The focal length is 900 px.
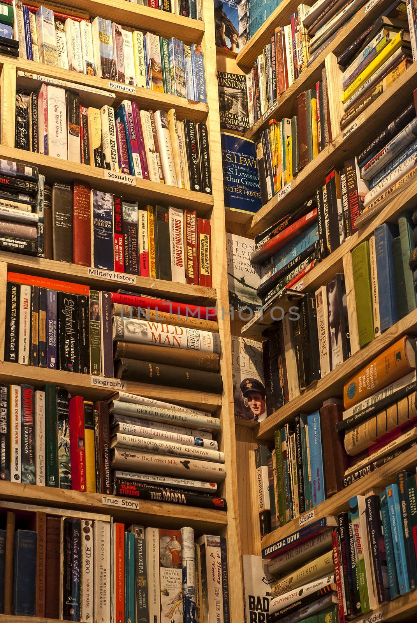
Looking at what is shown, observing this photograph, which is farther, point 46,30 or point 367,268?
point 46,30

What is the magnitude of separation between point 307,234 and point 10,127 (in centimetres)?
101

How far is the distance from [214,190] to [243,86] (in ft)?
2.22

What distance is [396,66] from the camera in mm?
2615

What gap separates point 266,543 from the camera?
2803 millimetres

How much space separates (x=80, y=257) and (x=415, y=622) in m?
1.40

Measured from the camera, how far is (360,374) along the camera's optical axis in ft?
8.14

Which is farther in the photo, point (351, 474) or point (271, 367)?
point (271, 367)

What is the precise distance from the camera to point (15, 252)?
2.62 m

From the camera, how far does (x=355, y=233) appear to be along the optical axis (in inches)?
105

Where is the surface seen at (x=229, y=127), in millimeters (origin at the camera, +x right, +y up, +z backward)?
(82, 708, -3445)

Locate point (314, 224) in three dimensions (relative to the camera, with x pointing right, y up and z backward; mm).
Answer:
(345, 285, -2922)

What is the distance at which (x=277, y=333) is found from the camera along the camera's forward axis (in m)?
3.01

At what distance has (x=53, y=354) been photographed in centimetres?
257

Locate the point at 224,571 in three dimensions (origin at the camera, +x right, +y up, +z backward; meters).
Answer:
(0.05, -0.74, -2.54)

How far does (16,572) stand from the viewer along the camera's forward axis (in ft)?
7.36

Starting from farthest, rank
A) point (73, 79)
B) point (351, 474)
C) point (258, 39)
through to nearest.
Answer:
point (258, 39)
point (73, 79)
point (351, 474)

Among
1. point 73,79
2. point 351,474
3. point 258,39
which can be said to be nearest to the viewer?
point 351,474

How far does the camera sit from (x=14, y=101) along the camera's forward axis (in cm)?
283

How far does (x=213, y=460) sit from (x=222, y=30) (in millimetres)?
1892

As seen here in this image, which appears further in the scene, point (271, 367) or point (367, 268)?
point (271, 367)

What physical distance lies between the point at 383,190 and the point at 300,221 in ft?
1.49

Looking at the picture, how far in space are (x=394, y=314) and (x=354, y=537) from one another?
0.60 metres
